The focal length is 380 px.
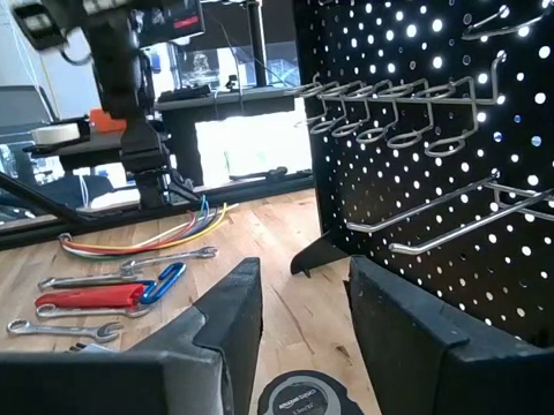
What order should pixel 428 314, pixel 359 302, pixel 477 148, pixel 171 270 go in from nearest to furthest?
1. pixel 428 314
2. pixel 359 302
3. pixel 477 148
4. pixel 171 270

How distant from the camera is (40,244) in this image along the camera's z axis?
2.197 feet

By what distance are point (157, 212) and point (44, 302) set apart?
0.993 ft

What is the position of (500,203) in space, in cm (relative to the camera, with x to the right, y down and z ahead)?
(15.1, -0.3, 25.3)

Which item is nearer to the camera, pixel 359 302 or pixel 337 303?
pixel 359 302

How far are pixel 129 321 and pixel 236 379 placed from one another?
392 millimetres

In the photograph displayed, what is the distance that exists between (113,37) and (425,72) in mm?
351

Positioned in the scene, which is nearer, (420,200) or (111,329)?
(420,200)

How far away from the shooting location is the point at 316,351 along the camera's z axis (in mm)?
339

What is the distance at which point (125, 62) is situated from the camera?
1.541 ft

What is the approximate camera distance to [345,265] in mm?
478

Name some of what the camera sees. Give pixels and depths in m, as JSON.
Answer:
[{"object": "round tape measure", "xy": [300, 397], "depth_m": 0.253}]

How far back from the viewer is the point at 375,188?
1.269 feet

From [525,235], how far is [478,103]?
9.3 cm

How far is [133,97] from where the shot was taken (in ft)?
1.711

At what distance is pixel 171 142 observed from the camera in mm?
1065

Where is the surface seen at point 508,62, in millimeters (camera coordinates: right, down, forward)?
(140, -88, 227)

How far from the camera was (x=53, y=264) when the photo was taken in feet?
1.907
